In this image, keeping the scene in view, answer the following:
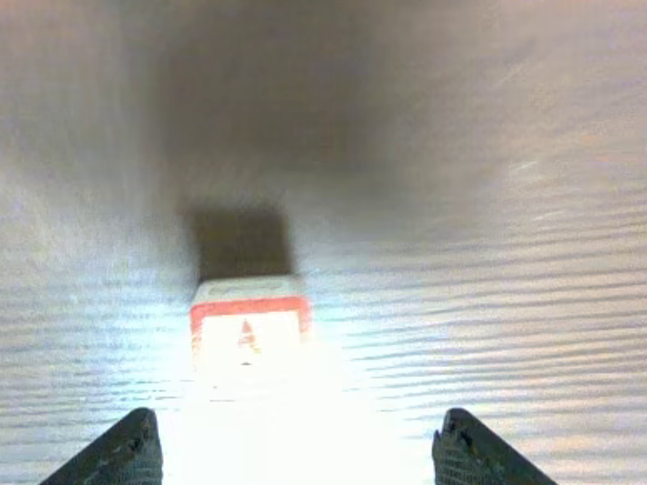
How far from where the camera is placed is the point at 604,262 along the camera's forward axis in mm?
184

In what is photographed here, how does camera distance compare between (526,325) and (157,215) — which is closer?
(157,215)

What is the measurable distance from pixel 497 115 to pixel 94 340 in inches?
5.62

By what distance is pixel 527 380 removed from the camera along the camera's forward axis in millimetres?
184

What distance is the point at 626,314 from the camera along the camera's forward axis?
187mm

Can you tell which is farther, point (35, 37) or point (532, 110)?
point (532, 110)

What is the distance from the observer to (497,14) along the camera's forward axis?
16.9 cm

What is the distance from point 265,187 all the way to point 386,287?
1.93 inches

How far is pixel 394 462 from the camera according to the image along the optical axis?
7.07 inches

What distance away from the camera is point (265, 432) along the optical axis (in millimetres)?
172

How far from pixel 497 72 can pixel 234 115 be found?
0.271ft

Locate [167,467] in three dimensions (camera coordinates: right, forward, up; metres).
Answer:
(-0.050, 0.168, -0.071)

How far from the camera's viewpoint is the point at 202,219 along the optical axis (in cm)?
16.2

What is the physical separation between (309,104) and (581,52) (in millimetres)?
88

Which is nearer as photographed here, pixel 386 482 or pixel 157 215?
pixel 157 215

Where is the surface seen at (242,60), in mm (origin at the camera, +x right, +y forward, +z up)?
(-24, 159, 53)

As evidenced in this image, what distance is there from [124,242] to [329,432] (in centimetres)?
8.8

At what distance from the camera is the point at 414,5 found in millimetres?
165

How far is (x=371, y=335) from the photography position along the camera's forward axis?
6.85 inches

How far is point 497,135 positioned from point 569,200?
33mm

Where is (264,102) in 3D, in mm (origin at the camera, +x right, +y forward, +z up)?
(-18, 161, 42)
